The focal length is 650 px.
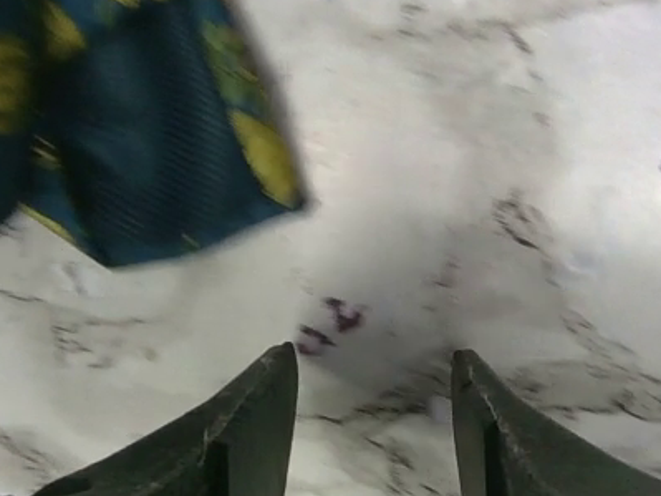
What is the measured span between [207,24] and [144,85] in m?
0.02

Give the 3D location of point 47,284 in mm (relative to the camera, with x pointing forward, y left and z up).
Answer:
(172, 72, -10)

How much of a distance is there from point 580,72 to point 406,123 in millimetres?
35

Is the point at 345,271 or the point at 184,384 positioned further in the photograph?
the point at 184,384

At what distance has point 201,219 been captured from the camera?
0.14 m

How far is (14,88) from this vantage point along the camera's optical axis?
125mm

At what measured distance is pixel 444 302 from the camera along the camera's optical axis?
14.4 centimetres

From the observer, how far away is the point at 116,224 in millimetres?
145

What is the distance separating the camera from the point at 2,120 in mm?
124

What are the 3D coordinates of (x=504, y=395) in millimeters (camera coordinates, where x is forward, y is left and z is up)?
(108, -30, -25)

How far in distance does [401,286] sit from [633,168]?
55 millimetres

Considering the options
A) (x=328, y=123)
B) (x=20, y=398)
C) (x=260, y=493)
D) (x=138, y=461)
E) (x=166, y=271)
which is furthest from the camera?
(x=20, y=398)

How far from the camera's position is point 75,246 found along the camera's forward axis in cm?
15.2

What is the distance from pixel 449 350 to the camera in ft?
0.49

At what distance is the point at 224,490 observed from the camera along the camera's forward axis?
9.3 cm

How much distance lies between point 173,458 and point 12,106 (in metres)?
0.07

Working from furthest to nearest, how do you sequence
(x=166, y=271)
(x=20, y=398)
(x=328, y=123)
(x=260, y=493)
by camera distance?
(x=20, y=398)
(x=166, y=271)
(x=328, y=123)
(x=260, y=493)

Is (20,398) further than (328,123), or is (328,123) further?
(20,398)

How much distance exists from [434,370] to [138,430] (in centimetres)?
8.7

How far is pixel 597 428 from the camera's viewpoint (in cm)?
14.5

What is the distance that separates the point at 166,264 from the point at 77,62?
49mm

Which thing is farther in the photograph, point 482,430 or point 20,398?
point 20,398

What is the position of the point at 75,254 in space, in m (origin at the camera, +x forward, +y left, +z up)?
(0.167, 0.062, -0.002)
